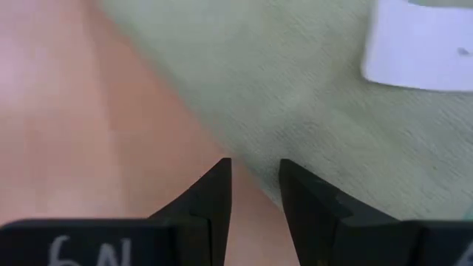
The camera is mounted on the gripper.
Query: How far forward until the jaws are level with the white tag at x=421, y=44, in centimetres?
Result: 1.8 centimetres.
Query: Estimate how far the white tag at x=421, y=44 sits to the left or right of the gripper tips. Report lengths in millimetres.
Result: It comes to 73 millimetres to the right.
